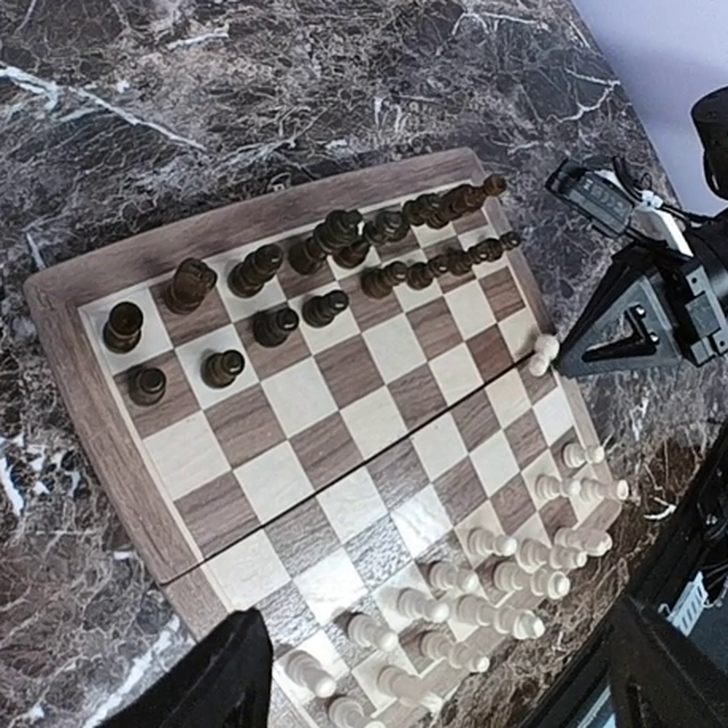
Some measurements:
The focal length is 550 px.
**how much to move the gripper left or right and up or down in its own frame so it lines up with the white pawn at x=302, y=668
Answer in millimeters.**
The in-plane displacement from the gripper axis to the white pawn at x=302, y=668 amounts to 60 mm to the left and 135 mm down.

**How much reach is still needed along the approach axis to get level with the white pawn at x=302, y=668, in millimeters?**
Looks like 76 mm.

